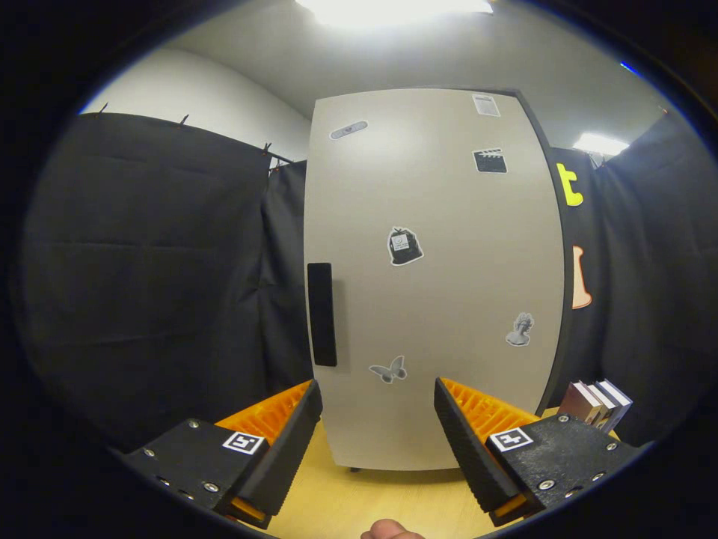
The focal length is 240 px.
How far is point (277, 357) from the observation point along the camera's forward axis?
0.995 meters

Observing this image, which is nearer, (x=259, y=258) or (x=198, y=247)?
(x=198, y=247)

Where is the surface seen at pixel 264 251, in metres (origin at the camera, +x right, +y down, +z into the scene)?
(-0.459, -0.100, 1.127)

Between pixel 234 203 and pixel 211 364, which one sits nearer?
pixel 211 364

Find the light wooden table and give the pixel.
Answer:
[360, 501]

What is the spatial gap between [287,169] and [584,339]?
1.713 metres

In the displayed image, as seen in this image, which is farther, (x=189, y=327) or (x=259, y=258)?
(x=259, y=258)

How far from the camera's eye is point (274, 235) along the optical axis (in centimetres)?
111.2

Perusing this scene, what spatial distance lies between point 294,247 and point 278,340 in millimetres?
473

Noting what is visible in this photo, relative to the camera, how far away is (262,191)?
119.6 centimetres

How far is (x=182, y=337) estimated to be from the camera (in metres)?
0.756

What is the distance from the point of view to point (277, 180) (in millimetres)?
1216

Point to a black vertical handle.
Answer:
(321, 314)

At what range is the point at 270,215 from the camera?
114.7cm

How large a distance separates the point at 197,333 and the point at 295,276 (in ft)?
1.685

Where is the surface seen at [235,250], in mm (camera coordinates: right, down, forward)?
(-565, -103, 1016)

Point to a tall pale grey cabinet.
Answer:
[434, 284]

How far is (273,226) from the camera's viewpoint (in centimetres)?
112.4

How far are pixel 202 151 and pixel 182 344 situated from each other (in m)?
1.009

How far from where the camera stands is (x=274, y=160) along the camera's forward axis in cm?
133.0

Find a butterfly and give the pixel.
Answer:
[388, 373]
